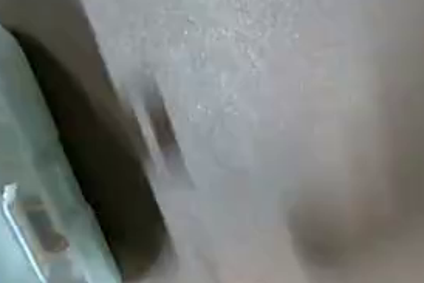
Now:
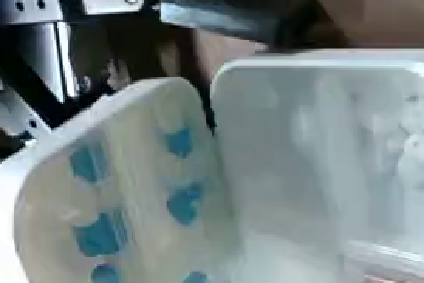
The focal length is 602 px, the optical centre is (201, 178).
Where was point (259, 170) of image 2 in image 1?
out of view
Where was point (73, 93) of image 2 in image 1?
out of view
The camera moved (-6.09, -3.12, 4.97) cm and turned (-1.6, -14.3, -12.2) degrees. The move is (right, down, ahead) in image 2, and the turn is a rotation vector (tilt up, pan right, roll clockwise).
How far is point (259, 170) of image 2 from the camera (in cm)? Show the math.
Match in image 1: out of view, so can't triangulate
Estimated depth ≈ 18.2 cm
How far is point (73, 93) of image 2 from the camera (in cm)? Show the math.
Match in image 1: out of view, so can't triangulate
Estimated depth ≈ 19.2 cm
